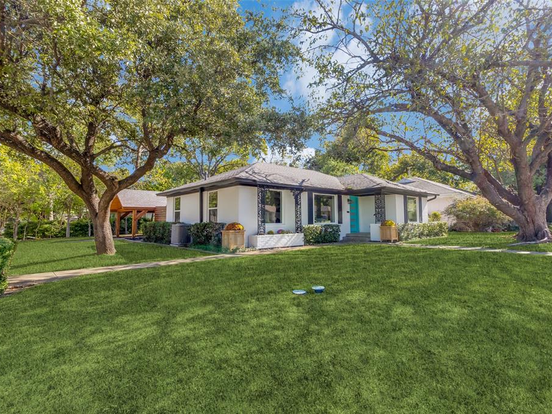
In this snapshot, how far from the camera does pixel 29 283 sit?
6211mm

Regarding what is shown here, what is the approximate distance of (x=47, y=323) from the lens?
3829mm

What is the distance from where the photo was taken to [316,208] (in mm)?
14176

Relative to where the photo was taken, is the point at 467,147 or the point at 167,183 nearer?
the point at 467,147

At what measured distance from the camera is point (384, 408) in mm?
2003

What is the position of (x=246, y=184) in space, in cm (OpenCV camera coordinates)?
(-124, -94, 1170)

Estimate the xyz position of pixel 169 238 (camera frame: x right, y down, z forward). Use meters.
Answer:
(-5.83, 1.76, 15.35)

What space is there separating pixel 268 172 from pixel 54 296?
970 centimetres

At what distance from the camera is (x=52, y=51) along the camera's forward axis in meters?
6.34

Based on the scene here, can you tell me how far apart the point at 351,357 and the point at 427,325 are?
133cm

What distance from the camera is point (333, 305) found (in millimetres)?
4220

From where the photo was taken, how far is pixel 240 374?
249cm

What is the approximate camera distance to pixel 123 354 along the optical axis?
115 inches

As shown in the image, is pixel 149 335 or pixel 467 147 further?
pixel 467 147

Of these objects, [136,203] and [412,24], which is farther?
[136,203]

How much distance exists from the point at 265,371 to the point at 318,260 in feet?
18.7

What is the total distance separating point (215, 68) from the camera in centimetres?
749

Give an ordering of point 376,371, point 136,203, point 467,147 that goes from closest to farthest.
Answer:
point 376,371 < point 467,147 < point 136,203

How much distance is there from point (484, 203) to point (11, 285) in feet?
70.4

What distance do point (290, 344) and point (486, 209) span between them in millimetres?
18747

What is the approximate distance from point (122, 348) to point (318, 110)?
8024 mm

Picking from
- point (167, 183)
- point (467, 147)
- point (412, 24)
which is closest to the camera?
point (412, 24)

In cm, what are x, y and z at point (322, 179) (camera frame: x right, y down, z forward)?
(262, -152, 1552)
